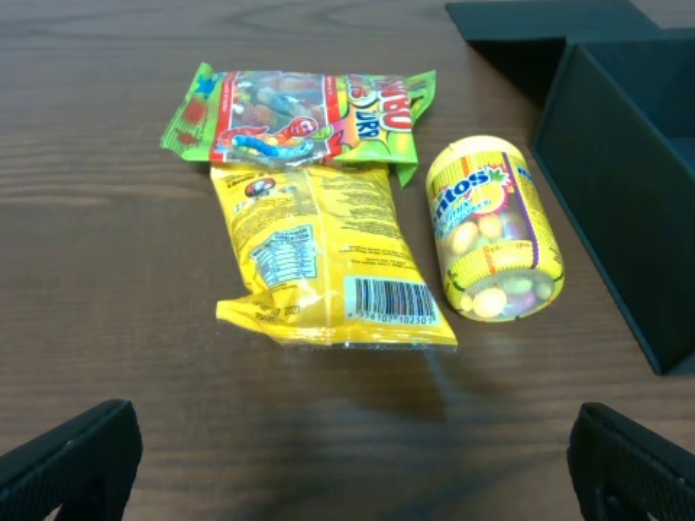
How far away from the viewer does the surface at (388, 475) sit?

Maybe 19.8 centimeters.

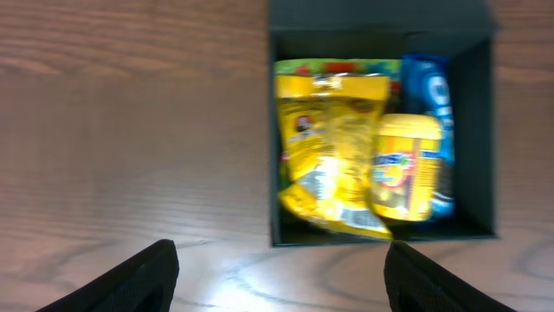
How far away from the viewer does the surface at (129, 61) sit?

Maybe 30.4 centimeters.

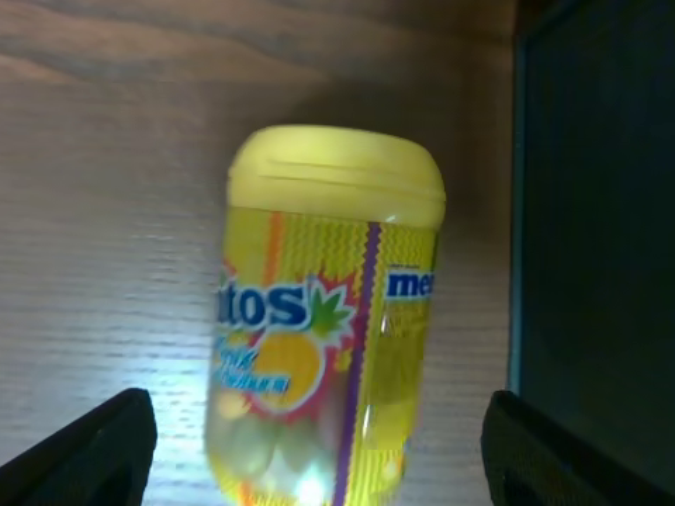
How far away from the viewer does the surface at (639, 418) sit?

Maybe 10.6 centimeters.

